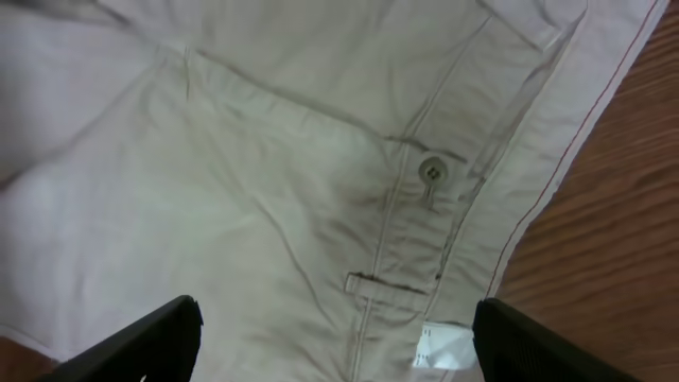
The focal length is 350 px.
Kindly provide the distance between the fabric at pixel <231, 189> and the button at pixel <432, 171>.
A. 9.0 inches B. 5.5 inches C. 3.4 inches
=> B.
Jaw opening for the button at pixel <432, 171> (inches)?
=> 0.7 inches
